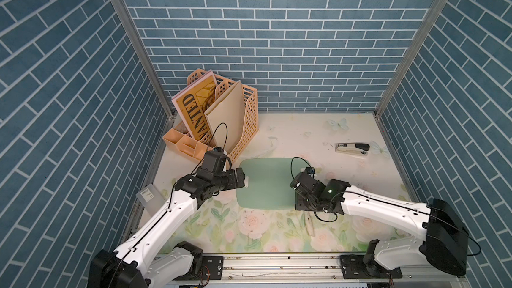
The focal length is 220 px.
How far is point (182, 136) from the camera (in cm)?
100.5
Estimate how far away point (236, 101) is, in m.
0.959
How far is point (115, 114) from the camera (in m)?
0.817
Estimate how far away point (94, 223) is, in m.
0.720
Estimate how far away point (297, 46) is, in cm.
97.0
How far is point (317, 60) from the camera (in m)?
1.015
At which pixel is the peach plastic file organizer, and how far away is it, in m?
(198, 73), 1.048 m
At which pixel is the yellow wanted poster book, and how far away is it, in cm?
(191, 102), 92.4 cm
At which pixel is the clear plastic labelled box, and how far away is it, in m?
(146, 197), 0.886 m
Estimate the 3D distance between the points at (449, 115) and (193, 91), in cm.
98.3
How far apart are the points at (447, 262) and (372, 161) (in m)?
0.648
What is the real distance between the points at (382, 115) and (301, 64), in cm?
59.0
